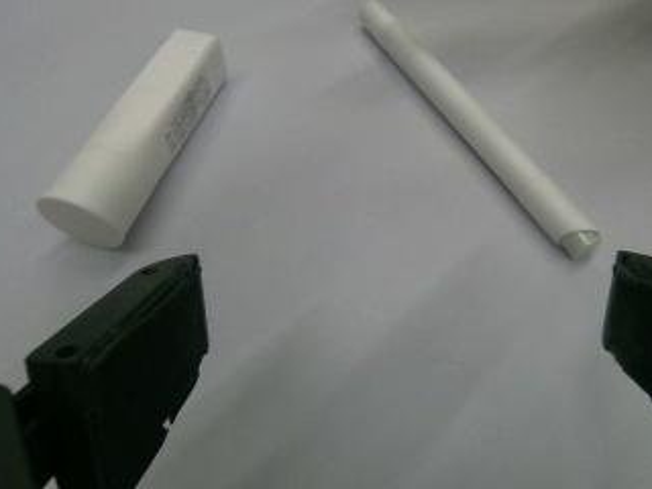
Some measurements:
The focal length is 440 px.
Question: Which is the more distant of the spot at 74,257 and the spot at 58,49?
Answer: The spot at 58,49 is further.

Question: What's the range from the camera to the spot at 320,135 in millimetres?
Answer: The spot at 320,135 sits about 174 millimeters away.

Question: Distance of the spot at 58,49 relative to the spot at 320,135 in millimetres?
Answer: That's roughly 128 millimeters.

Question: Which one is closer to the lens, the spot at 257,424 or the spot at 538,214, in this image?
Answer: The spot at 257,424 is nearer.

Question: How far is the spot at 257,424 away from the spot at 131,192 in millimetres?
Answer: About 80 millimeters.

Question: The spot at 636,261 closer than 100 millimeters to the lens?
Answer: yes

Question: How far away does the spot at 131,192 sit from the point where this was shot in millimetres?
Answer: It's about 142 millimeters away.

